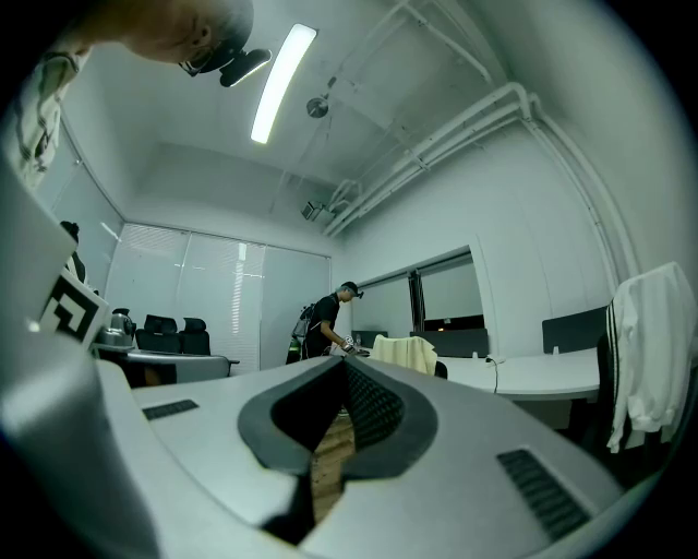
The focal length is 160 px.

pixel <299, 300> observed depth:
2.6 m.
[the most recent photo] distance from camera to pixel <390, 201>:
2.3 m.
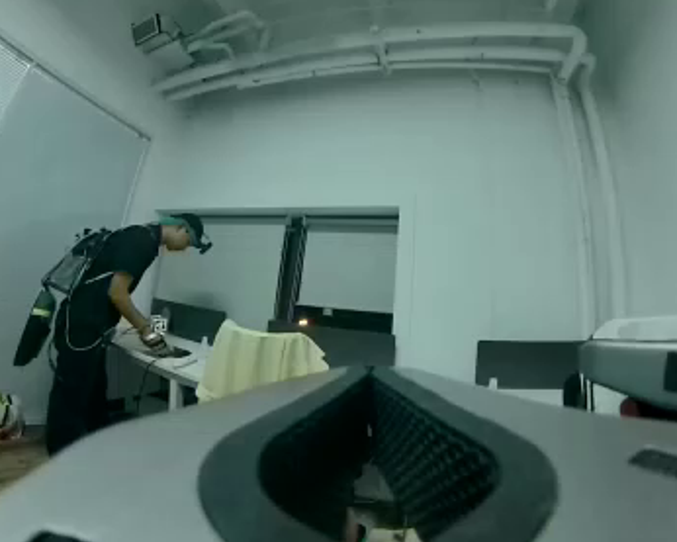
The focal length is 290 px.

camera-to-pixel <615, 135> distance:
1.3 m.
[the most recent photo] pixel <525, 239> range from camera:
1.5 m.
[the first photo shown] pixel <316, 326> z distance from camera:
1.7 m.
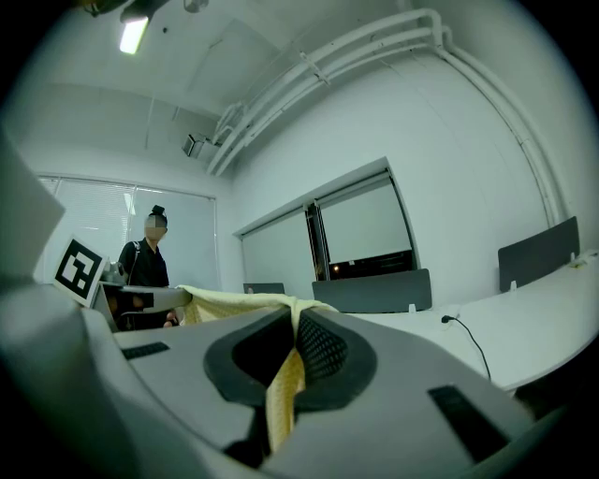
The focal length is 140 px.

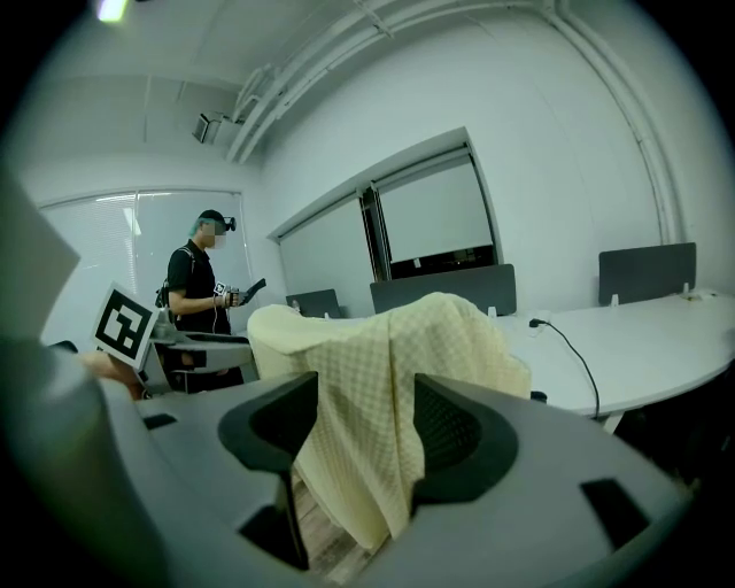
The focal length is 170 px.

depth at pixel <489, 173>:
0.7 m.
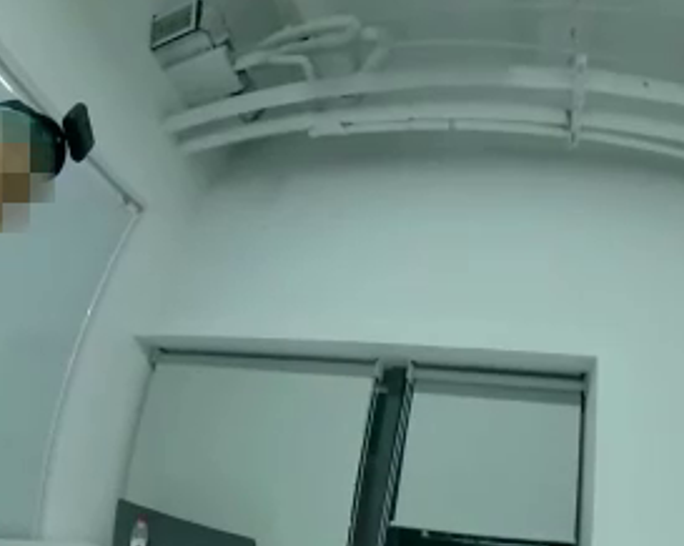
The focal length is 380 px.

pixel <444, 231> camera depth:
1.6 m.
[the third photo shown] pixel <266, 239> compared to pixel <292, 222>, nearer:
Pixel <292, 222>.
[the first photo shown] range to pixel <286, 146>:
2.1 m.
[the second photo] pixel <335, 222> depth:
2.1 m.
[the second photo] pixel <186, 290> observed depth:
2.4 m.
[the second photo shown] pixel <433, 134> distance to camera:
1.8 m.
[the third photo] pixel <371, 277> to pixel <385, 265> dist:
0.3 m.
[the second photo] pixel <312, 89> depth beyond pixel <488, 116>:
0.5 m.
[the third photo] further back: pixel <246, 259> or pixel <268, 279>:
Pixel <246, 259>.
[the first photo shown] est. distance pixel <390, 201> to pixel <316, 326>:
2.0 m.
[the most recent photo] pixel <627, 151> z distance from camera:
1.6 m.
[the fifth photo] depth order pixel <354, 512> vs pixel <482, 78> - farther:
Pixel <482, 78>.
